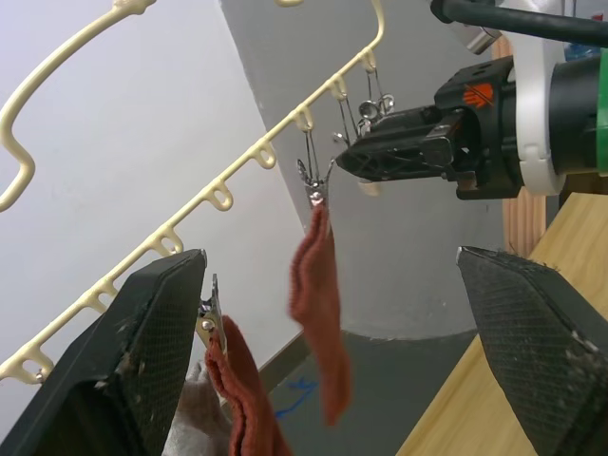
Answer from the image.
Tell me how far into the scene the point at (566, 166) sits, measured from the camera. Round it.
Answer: Approximately 15 centimeters.
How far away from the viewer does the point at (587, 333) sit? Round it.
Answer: Approximately 6 centimeters.
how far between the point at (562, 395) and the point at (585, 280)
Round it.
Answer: Roughly 38 centimeters.
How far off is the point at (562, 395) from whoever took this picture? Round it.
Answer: Estimated at 6 centimeters.
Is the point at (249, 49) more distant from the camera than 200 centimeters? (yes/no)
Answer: No.
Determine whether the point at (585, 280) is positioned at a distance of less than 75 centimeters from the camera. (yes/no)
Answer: Yes.
